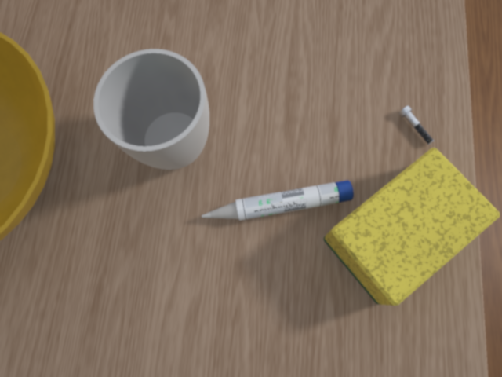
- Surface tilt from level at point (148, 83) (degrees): 83
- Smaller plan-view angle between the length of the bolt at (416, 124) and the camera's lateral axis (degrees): 57
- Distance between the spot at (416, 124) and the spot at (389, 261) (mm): 120
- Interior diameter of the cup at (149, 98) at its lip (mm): 66
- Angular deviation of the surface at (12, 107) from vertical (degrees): 52
